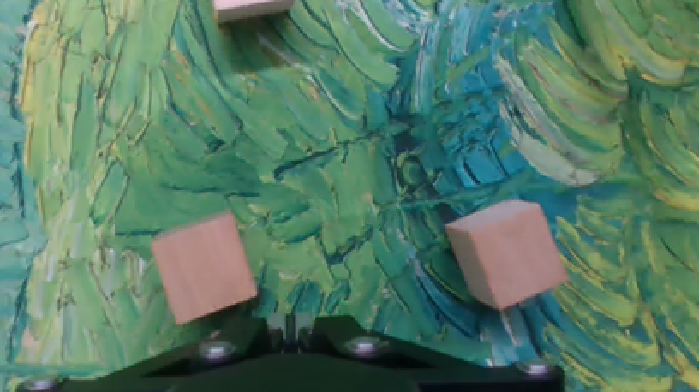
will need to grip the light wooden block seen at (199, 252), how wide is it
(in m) 0.029 m
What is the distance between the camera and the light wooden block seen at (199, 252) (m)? 0.271 m
